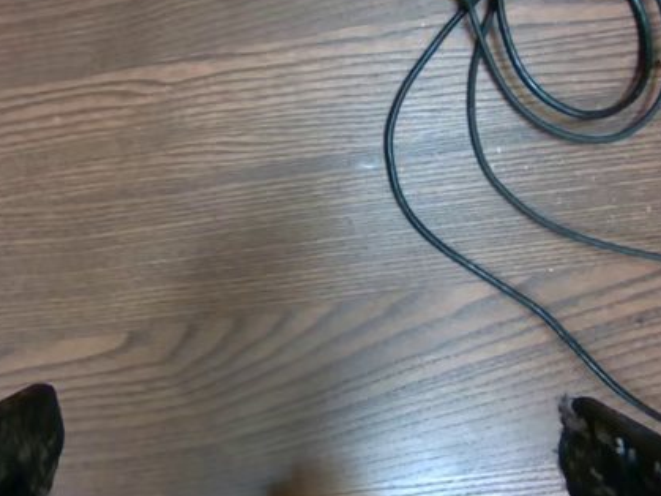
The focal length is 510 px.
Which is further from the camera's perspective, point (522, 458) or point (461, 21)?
point (522, 458)

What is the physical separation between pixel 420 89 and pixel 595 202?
0.127m

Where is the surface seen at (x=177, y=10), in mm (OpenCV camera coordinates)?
(-93, -145, 307)

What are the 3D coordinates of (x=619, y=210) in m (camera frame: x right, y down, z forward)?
(0.176, -0.023, 0.315)

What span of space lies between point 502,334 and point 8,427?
0.292m

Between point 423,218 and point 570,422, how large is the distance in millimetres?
227

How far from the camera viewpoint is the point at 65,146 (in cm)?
31.4

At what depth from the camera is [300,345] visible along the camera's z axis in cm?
32.4

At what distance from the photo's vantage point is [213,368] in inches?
12.84

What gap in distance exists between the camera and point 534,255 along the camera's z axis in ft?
1.044

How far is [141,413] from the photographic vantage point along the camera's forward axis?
329mm

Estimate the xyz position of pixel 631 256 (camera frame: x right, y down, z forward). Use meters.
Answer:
(0.185, 0.005, 0.318)

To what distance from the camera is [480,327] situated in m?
0.322

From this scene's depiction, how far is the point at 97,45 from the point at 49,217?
0.111m

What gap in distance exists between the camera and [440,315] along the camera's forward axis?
12.68 inches

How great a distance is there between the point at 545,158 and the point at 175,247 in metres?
0.233

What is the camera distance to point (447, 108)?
1.018 ft

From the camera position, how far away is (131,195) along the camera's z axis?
0.317 m

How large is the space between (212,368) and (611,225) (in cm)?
26.3

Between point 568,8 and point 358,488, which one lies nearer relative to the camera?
point 568,8
